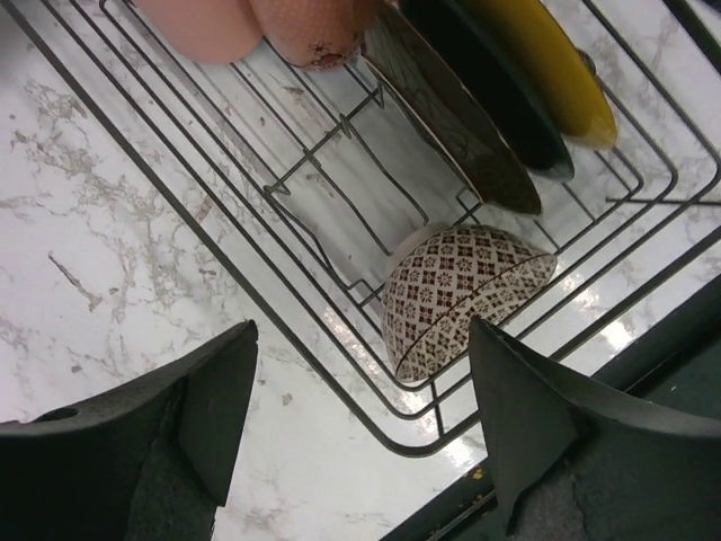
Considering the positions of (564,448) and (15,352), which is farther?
(15,352)

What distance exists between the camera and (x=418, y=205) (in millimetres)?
335

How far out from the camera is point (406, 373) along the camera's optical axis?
242mm

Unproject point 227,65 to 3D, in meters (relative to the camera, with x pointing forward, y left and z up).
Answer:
(0.343, 0.110, 0.162)

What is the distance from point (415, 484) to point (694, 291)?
0.849 ft

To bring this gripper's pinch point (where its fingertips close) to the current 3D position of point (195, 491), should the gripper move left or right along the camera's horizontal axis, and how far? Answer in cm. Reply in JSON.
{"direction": "left", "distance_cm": 3.6}

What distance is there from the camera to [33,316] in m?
0.381

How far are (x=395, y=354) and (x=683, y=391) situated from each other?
240mm

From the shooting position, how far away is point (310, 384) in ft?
1.177

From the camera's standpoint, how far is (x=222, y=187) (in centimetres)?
35.2

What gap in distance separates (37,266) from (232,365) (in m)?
0.357

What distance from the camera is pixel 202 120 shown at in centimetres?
34.6

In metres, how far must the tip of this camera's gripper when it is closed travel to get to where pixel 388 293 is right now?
0.104

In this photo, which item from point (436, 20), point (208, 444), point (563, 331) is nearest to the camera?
point (208, 444)

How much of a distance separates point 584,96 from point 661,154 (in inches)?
6.43

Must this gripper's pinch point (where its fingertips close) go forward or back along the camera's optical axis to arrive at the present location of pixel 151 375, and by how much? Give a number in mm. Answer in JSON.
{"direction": "back", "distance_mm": 56}

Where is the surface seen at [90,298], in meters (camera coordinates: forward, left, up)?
(0.373, 0.236, -0.022)

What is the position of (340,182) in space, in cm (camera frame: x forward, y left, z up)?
(34.1, 2.0, 7.0)

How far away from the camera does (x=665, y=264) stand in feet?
1.051

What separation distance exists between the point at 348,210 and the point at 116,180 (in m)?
0.195

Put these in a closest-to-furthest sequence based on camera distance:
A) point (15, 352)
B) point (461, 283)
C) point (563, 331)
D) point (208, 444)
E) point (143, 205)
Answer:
point (208, 444)
point (461, 283)
point (563, 331)
point (143, 205)
point (15, 352)

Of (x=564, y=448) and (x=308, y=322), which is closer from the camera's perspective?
(x=564, y=448)

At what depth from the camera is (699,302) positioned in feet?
1.060

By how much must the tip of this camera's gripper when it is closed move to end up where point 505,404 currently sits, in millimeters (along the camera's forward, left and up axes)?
(-41, -36, -14)

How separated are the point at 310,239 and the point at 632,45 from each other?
27.2cm

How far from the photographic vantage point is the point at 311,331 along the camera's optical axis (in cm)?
35.5

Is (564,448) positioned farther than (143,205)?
No
